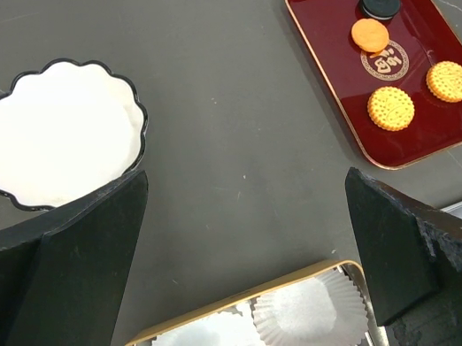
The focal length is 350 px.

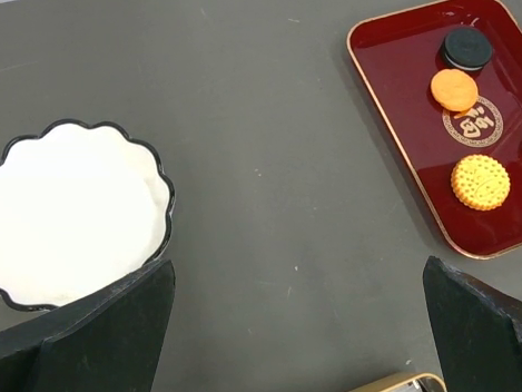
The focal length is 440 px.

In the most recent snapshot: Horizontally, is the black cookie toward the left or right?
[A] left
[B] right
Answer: B
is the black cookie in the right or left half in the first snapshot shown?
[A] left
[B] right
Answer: B
